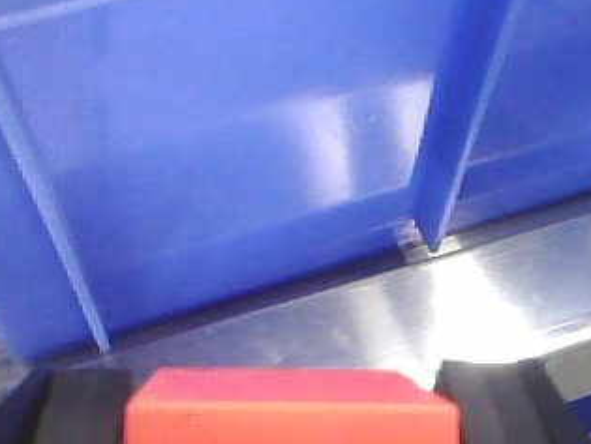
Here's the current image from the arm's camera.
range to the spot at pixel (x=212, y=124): 8in
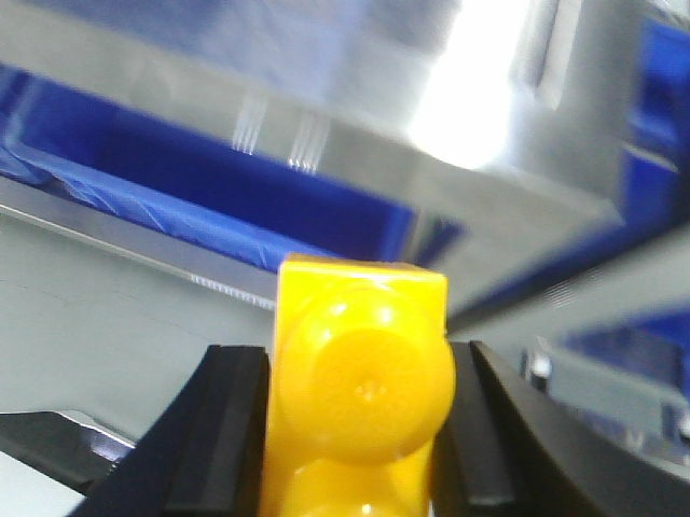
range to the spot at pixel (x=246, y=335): 40in
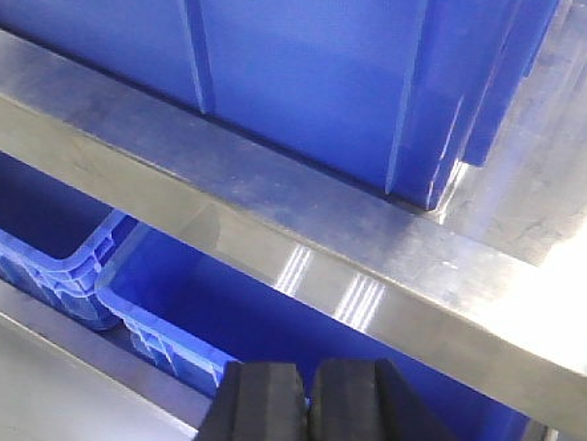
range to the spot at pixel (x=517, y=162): 13in
